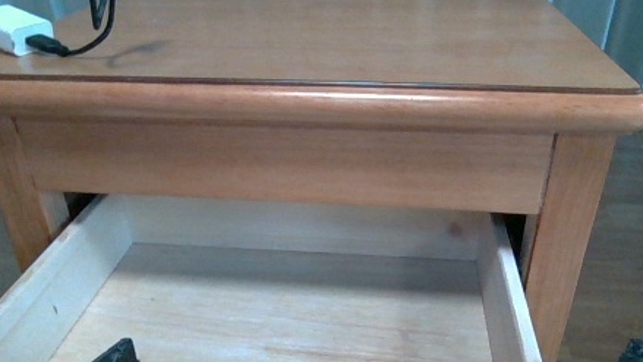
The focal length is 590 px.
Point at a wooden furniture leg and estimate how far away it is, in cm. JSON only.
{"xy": [580, 157], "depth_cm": 38.0}
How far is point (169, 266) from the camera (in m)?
0.55
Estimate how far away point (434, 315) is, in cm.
47.8
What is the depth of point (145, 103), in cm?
38.5
